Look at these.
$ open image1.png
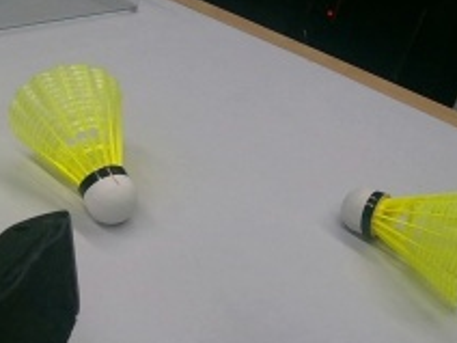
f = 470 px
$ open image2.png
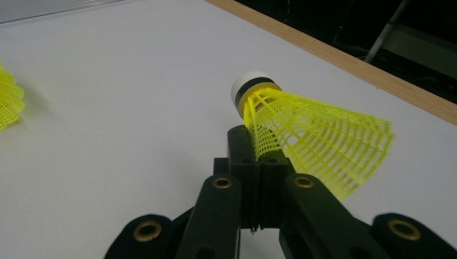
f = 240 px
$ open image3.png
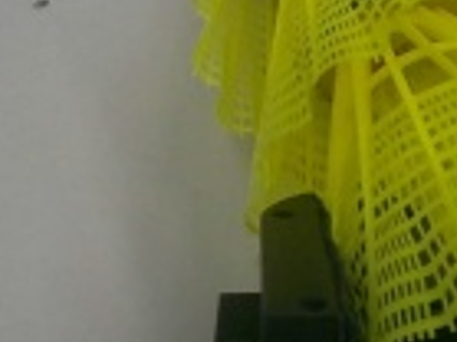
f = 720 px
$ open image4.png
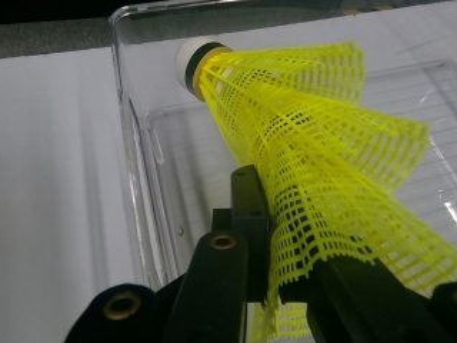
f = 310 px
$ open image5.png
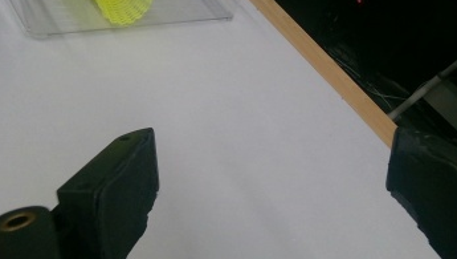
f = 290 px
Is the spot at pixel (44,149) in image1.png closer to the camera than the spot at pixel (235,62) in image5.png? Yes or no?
yes

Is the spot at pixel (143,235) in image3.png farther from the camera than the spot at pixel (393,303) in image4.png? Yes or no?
yes

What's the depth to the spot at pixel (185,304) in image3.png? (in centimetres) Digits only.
11.5

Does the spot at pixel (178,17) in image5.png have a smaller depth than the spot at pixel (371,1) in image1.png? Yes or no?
yes

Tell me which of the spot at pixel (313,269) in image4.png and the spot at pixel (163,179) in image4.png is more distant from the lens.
spot at pixel (163,179) in image4.png

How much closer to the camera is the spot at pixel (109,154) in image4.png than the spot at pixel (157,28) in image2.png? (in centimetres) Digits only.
14.2

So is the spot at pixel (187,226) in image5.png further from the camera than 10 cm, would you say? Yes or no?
yes

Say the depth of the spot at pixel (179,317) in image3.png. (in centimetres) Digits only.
11.4

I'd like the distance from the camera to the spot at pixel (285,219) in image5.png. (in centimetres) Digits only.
25.5

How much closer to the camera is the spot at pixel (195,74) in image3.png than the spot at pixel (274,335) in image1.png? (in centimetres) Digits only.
6.4

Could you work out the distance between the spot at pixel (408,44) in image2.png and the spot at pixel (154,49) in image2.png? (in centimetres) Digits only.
154.0

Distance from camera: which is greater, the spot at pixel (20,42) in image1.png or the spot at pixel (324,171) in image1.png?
spot at pixel (20,42) in image1.png

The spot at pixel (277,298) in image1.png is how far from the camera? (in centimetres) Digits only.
22.2

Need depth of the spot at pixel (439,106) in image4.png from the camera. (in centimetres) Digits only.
23.1

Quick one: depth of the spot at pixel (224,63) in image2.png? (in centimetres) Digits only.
29.5

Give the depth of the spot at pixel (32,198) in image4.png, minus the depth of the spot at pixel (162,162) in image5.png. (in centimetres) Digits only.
-6.8

